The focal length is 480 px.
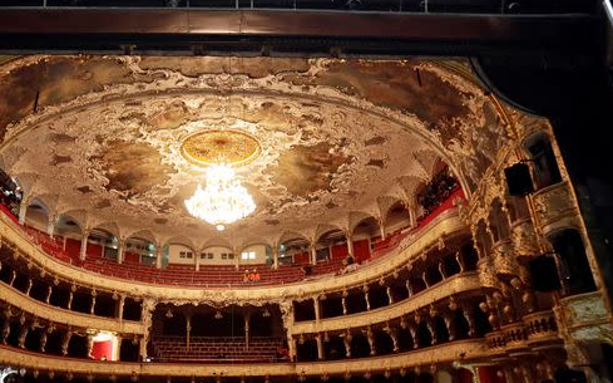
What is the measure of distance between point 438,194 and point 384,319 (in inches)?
215

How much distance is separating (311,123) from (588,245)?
8309 millimetres

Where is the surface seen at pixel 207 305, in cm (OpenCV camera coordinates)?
(-510, 583, 2383)

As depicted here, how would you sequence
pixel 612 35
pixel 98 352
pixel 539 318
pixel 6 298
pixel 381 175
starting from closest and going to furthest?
pixel 612 35 < pixel 539 318 < pixel 6 298 < pixel 381 175 < pixel 98 352

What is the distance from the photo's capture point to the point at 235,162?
1562 centimetres

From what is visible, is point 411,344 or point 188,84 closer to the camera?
point 188,84

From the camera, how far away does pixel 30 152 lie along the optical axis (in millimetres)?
13686

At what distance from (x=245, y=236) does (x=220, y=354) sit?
5949mm

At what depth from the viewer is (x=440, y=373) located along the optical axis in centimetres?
1764

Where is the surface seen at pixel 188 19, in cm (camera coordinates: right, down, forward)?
(-146, -212, 576)

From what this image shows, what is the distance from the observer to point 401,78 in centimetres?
1077

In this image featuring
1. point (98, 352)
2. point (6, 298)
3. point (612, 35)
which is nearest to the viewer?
point (612, 35)

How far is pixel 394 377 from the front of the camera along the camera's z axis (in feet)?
62.4

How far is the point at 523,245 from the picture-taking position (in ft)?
31.6

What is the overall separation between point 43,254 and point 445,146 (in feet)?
46.1

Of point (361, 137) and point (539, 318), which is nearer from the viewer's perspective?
point (539, 318)

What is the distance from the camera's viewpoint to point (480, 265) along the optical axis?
12191mm

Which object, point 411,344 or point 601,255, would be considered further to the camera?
point 411,344

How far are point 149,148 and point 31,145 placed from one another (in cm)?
344

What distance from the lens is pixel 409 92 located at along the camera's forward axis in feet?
36.6

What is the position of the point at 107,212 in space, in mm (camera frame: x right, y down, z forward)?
(-8672, 925, 19734)

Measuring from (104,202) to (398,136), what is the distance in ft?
39.0

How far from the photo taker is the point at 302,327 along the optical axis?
72.5 ft
